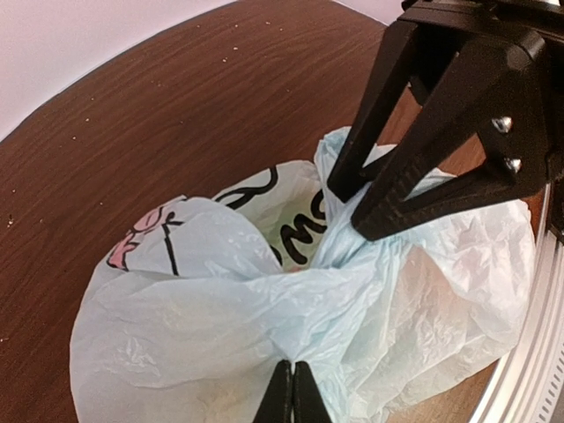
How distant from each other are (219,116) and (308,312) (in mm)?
315

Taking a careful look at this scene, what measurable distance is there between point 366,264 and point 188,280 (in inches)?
2.39

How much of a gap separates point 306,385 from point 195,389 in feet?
0.138

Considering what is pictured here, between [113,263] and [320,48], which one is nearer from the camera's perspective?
[113,263]

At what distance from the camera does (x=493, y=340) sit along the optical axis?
0.403ft

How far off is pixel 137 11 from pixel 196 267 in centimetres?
54.9

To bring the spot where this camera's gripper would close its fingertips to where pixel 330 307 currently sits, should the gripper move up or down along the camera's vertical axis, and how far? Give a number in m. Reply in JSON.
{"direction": "up", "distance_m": 0.025}

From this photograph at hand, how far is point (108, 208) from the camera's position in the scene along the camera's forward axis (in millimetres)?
277

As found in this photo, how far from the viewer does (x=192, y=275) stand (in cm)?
8.9

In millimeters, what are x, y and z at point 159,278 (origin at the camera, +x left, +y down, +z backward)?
(43, 19, -90)

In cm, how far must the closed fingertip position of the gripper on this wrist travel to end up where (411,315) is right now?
5.6

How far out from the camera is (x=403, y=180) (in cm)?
8.9

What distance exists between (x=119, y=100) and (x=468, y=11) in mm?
419

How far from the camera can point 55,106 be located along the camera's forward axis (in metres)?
0.338

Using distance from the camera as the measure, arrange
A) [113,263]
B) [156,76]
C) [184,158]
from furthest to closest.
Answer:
1. [156,76]
2. [184,158]
3. [113,263]

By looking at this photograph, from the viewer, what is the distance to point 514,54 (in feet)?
0.179

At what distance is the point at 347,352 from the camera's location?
10.2cm

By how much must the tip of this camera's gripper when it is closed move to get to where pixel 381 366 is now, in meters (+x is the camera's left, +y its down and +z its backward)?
(-0.040, 0.013, -0.026)

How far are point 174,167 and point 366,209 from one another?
0.262m

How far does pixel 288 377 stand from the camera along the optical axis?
79 mm

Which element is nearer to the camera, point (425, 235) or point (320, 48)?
point (425, 235)

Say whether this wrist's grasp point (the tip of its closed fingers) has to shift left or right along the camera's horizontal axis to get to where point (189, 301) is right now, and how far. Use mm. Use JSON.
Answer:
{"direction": "left", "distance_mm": 32}

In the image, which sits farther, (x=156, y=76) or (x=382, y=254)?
(x=156, y=76)

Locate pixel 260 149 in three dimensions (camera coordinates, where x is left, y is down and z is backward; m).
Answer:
(0.033, -0.080, -0.327)

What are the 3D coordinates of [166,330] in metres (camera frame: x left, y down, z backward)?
(0.039, 0.035, -0.085)

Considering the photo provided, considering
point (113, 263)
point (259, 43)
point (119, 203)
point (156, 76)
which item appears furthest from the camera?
point (259, 43)

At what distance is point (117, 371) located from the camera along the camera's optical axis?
0.083 meters
